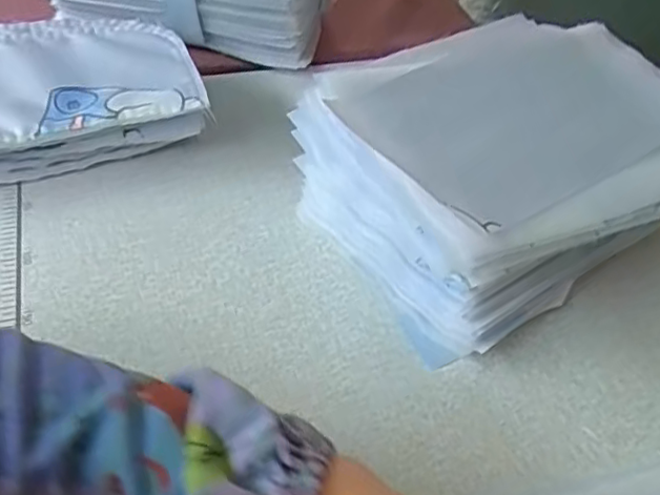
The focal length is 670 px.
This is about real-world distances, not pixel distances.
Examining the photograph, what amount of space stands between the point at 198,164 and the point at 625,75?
0.31m

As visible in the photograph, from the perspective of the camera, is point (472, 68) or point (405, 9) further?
point (405, 9)

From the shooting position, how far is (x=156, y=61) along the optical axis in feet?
1.64

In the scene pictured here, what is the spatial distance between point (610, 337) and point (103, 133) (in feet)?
1.18

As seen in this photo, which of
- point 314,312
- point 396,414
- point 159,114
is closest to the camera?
point 396,414

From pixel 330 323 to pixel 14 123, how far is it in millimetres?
252

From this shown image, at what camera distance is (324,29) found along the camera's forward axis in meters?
0.62

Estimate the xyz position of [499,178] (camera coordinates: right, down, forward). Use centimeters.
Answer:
(9.3, -3.8, 38.0)

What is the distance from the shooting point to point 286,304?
1.351 feet

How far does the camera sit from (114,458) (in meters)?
0.24

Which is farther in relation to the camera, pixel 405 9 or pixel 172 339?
pixel 405 9

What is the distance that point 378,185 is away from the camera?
0.39 meters

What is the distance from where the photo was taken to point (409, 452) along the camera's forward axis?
35.2 centimetres

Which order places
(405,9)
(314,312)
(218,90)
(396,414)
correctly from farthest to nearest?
(405,9)
(218,90)
(314,312)
(396,414)

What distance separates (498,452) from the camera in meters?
0.36

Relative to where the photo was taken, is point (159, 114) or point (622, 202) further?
point (159, 114)

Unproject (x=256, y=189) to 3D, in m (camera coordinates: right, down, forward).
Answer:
(-0.054, -0.042, 0.484)

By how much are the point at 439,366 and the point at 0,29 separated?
16.08 inches

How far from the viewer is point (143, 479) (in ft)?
0.78

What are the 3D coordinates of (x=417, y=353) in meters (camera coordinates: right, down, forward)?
(0.051, 0.062, 0.398)

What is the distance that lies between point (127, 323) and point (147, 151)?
15.7cm

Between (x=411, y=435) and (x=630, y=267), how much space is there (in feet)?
0.69

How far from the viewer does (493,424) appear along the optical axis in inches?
14.56
